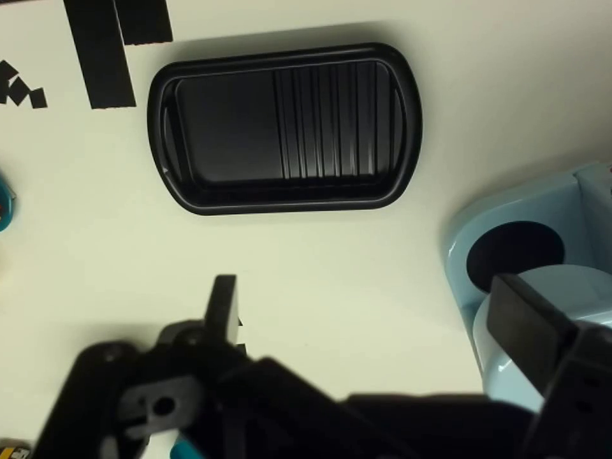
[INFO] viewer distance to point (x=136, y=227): 0.538 m
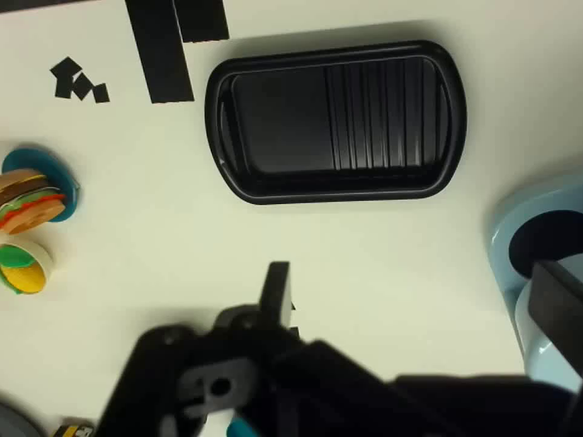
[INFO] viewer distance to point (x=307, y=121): 0.472 m
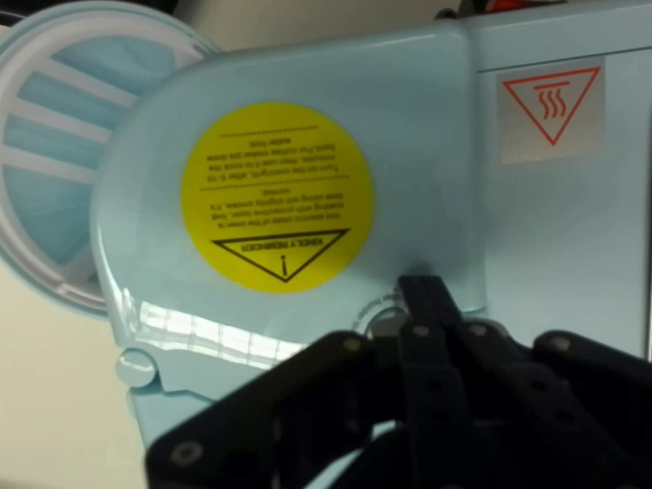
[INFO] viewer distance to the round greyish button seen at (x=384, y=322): 0.174 m
